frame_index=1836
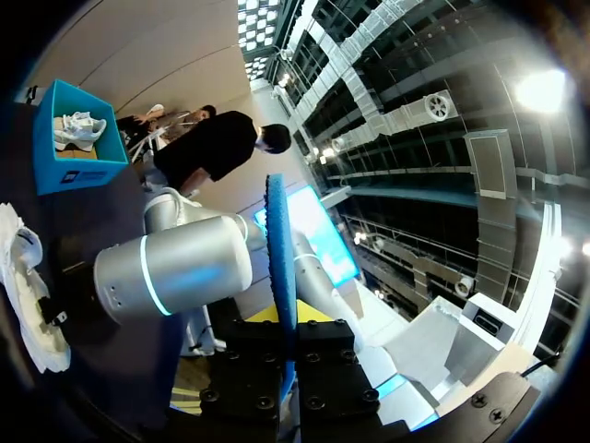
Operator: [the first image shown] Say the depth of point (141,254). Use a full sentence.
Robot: The distance between the lens and point (141,254) is 0.15 metres.
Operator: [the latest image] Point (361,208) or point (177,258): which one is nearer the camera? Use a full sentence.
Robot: Comparing point (361,208) with point (177,258), the nearer to the camera is point (177,258).
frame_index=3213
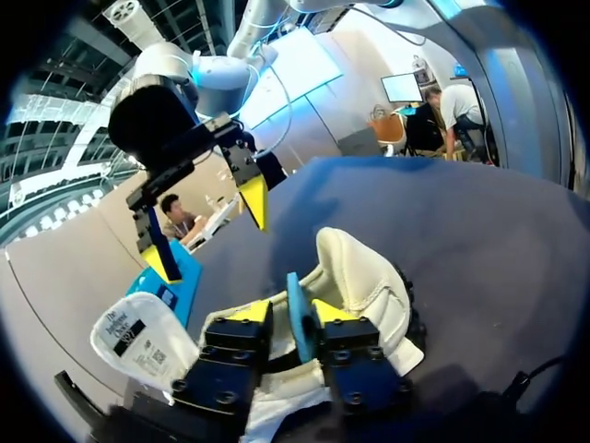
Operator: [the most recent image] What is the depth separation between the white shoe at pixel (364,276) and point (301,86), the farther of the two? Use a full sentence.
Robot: Subtracting the depth of the white shoe at pixel (364,276) from that of point (301,86) gives 1.38 metres.
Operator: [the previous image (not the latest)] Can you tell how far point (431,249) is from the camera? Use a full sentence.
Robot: Along the camera's viewing axis, point (431,249) is 3.68 metres out.
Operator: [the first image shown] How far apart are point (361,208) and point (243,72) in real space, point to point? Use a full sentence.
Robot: Between point (361,208) and point (243,72), the distance is 5.01 metres.
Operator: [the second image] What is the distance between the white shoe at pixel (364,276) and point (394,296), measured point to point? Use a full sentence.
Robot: The distance of the white shoe at pixel (364,276) from point (394,296) is about 0.03 metres.
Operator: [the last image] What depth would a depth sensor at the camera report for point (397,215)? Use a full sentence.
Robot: The depth of point (397,215) is 0.26 metres.
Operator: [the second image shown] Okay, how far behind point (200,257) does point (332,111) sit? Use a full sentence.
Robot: Point (332,111) sits deeper in the scene than point (200,257), by 1.11 metres.
